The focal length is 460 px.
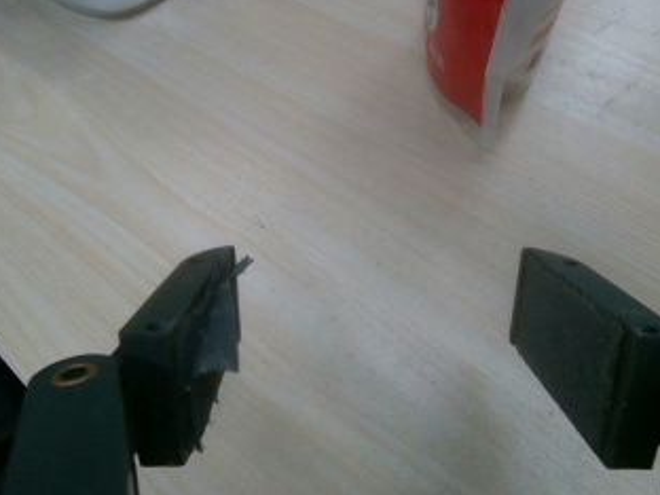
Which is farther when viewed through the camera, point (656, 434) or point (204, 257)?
point (204, 257)

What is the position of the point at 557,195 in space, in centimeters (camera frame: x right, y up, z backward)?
(8.0, 1.8, -16.0)

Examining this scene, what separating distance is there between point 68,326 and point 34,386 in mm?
97

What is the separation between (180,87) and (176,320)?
16.1 centimetres

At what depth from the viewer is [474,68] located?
15.1 centimetres

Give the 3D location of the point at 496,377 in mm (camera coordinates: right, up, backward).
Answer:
(47, -37, -130)

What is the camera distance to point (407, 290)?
0.146 m

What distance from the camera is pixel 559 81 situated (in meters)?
0.188

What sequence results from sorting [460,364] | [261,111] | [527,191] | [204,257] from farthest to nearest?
[261,111], [527,191], [460,364], [204,257]

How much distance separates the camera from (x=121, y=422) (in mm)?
56

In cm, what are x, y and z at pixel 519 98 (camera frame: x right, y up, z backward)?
(7.7, 6.1, -18.5)

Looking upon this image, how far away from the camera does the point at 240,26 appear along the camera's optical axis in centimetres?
22.1

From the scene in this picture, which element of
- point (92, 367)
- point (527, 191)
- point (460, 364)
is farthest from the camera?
point (527, 191)

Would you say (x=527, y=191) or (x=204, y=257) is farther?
(x=527, y=191)

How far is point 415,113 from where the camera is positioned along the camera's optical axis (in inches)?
7.25

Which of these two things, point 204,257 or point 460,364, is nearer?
point 204,257

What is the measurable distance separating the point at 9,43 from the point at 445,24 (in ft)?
0.702

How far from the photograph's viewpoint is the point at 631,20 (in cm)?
20.5

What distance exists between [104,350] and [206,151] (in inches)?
3.25

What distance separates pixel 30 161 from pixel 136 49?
74 mm

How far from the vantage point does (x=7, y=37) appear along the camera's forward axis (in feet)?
0.756

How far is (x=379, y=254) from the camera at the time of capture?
0.153m

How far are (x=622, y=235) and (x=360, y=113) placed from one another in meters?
0.105
